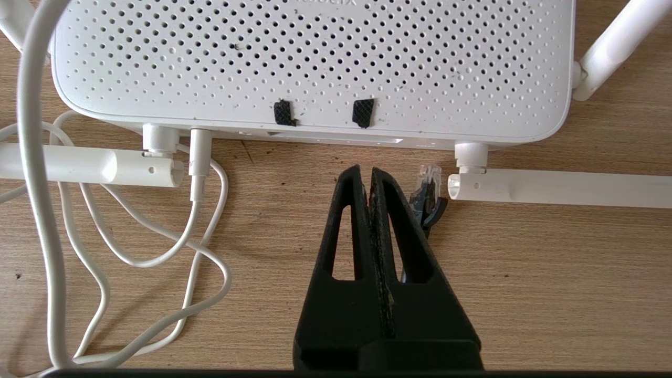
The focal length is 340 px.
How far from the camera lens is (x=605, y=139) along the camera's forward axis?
169 mm

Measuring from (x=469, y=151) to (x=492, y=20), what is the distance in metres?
0.050

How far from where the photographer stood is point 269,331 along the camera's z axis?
16.0 cm

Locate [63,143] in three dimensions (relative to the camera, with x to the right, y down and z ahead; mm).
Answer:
(-116, -21, 142)

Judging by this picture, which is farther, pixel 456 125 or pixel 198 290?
pixel 198 290

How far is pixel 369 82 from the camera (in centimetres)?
12.5

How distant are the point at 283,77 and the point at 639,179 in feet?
0.514

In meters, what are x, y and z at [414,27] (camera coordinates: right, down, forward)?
(0.029, -0.062, 0.126)

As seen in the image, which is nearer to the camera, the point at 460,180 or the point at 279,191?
the point at 460,180

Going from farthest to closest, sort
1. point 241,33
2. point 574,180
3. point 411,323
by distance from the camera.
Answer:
point 574,180 > point 241,33 > point 411,323

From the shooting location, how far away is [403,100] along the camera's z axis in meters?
0.127

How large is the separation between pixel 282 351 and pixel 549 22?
181 millimetres

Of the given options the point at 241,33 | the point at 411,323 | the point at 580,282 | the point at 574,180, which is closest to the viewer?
the point at 411,323

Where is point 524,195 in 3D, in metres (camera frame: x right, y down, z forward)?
(0.079, 0.001, 0.141)

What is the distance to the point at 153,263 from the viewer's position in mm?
137

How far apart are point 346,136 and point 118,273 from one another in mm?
124

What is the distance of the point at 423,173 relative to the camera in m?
0.163

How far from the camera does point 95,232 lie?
15.6 cm

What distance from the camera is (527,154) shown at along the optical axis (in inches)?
6.57

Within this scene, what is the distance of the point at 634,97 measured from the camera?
0.556ft

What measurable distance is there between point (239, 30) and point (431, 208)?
112 mm

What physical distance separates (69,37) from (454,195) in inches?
6.25

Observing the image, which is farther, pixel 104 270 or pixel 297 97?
pixel 104 270
